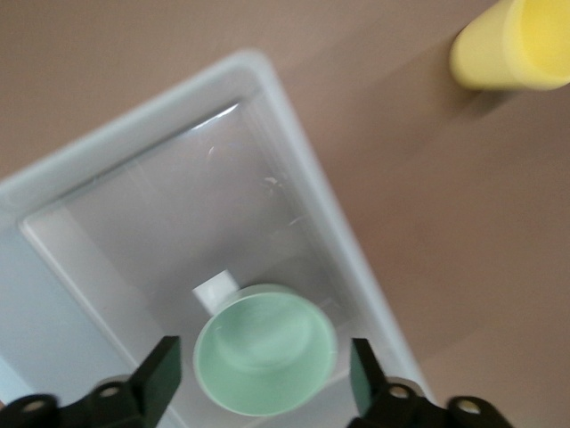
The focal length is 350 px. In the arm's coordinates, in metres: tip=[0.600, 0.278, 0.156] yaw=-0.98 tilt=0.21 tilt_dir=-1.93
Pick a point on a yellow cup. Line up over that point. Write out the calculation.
Yellow cup: at (515, 45)
Going straight down, the gripper lands at: (255, 241)
Error right in the picture ~ 0.183 m
Error up in the picture ~ 0.154 m
Picture right, in the arm's axes = (cos(yaw), sin(yaw)) = (cos(-0.98), sin(-0.98)) = (0.557, -0.830)
Picture up, in the arm's axes = (-sin(yaw), cos(yaw)) = (0.830, 0.557)
Move = error right * picture right + error up * picture up = 0.183 * (0.557, -0.830) + 0.154 * (0.830, 0.557) = (0.230, -0.066) m
Goal = tip + move = (0.600, 0.278) + (0.230, -0.066) = (0.830, 0.212) m
Length of the move = sqrt(0.230**2 + (-0.066)**2) = 0.239 m
Already lined up (within 0.02 m)? 0.239 >= 0.02, so no
